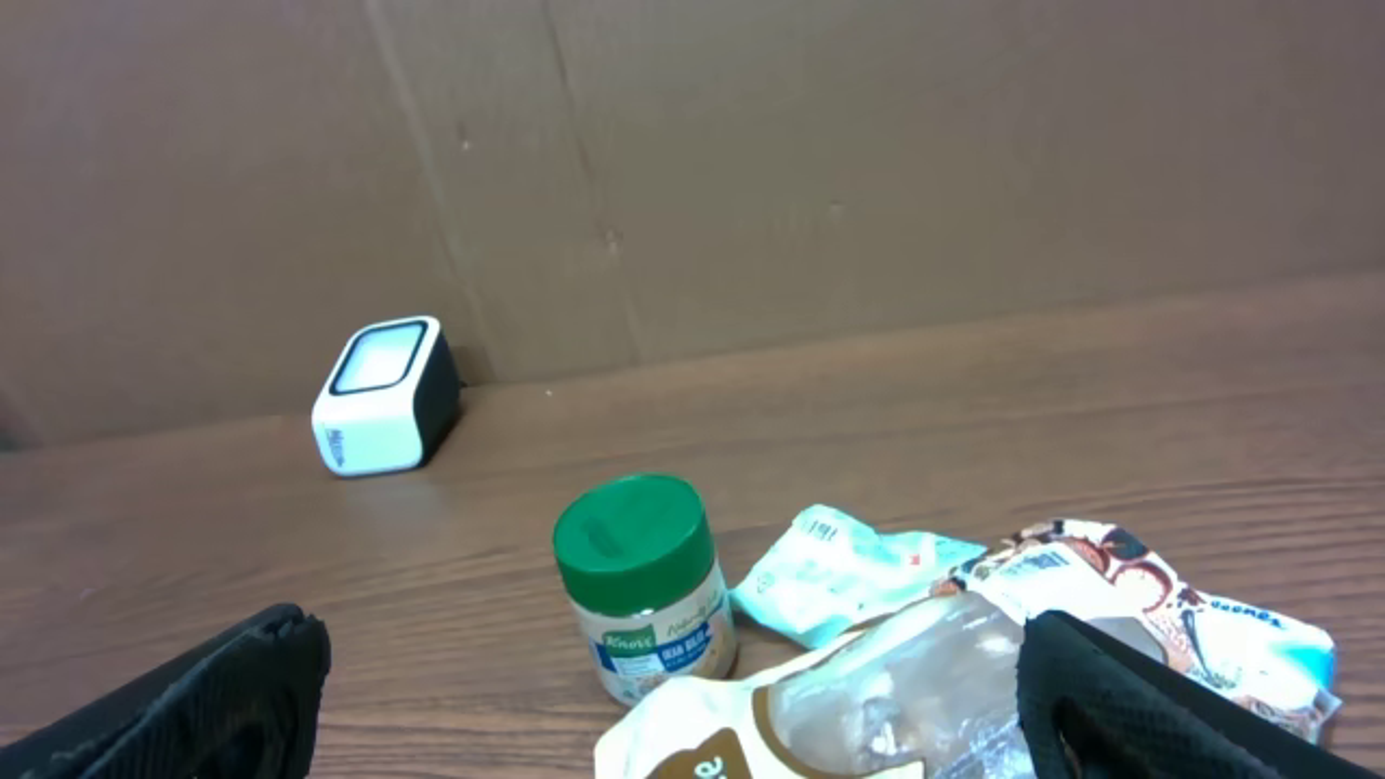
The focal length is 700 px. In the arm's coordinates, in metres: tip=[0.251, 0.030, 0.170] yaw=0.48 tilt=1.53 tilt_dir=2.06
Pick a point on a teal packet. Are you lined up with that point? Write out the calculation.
Teal packet: at (853, 576)
Spot straight below the gripper: below the picture
Error right in the picture ≈ 0.045 m
Error up in the picture ≈ 0.183 m
Picture right, in the arm's axes = (cos(yaw), sin(yaw)) = (cos(0.48), sin(0.48)) = (0.887, 0.462)
Picture up, in the arm's axes = (-sin(yaw), cos(yaw)) = (-0.462, 0.887)
Move = error right × picture right + error up × picture up = 0.045 × (0.887, 0.462) + 0.183 × (-0.462, 0.887) = (-0.045, 0.183) m
Goal = tip + move = (0.251, 0.030) + (-0.045, 0.183) = (0.206, 0.213) m
Distance to move = √((-0.045)² + 0.183²) = 0.188 m
Lined up (within 0.02 m)? 0.188 ≥ 0.02, so no
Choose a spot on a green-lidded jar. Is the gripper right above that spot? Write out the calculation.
Green-lidded jar: at (635, 585)
Spot straight below the gripper: below the picture
Error right in the picture ≈ -0.043 m
Error up in the picture ≈ 0.138 m
Picture right, in the arm's axes = (cos(yaw), sin(yaw)) = (cos(0.48), sin(0.48)) = (0.887, 0.462)
Picture up, in the arm's axes = (-sin(yaw), cos(yaw)) = (-0.462, 0.887)
Move = error right × picture right + error up × picture up = -0.043 × (0.887, 0.462) + 0.138 × (-0.462, 0.887) = (-0.102, 0.103) m
Goal = tip + move = (0.251, 0.030) + (-0.102, 0.103) = (0.149, 0.133) m
Distance to move = √((-0.102)² + 0.103²) = 0.145 m
Lined up (within 0.02 m)? 0.145 ≥ 0.02, so no
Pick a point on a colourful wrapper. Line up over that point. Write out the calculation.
Colourful wrapper: at (1148, 593)
Spot straight below the gripper: below the picture
Error right in the picture ≈ 0.135 m
Error up in the picture ≈ 0.114 m
Picture right, in the arm's axes = (cos(yaw), sin(yaw)) = (cos(0.48), sin(0.48)) = (0.887, 0.462)
Picture up, in the arm's axes = (-sin(yaw), cos(yaw)) = (-0.462, 0.887)
Move = error right × picture right + error up × picture up = 0.135 × (0.887, 0.462) + 0.114 × (-0.462, 0.887) = (0.067, 0.163) m
Goal = tip + move = (0.251, 0.030) + (0.067, 0.163) = (0.318, 0.193) m
Distance to move = √(0.067² + 0.163²) = 0.176 m
Already lined up (within 0.02 m)? 0.176 ≥ 0.02, so no
